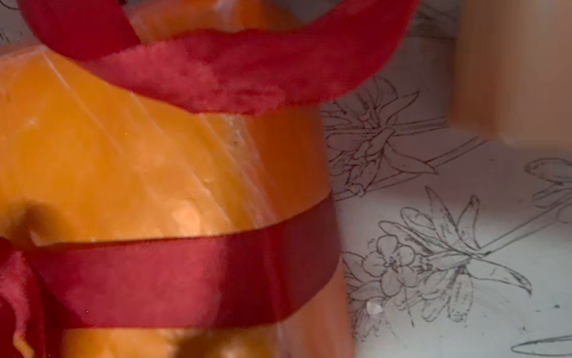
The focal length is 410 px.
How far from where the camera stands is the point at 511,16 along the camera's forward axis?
0.305 feet

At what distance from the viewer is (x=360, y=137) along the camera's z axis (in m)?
0.16

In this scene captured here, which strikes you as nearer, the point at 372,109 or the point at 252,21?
the point at 252,21

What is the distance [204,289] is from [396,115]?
3.91 inches

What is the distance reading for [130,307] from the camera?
96mm

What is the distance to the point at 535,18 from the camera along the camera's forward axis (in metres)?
0.09

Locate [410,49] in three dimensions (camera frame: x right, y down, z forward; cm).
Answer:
(4.3, -4.3, 15.3)

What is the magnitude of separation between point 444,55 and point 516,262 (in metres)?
0.07

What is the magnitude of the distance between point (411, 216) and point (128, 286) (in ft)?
0.36

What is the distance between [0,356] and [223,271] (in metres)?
0.06

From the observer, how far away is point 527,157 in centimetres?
15.4

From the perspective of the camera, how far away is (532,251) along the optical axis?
0.524 ft

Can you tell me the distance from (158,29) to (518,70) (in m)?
0.08

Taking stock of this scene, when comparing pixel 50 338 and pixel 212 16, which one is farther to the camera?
pixel 50 338

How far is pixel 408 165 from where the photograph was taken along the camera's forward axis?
0.16 m

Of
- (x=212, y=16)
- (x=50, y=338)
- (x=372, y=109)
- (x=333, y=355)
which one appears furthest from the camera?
(x=372, y=109)

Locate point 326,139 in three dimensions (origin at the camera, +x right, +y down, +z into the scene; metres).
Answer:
(0.015, -0.014, 0.164)

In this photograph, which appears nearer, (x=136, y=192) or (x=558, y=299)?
(x=136, y=192)

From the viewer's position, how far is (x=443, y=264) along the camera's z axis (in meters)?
0.17

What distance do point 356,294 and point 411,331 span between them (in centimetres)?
2.4

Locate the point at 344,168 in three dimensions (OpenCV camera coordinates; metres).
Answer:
(0.021, -0.004, 0.165)

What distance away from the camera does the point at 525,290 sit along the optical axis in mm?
163

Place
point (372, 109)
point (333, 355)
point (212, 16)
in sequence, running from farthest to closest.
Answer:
point (372, 109) → point (333, 355) → point (212, 16)
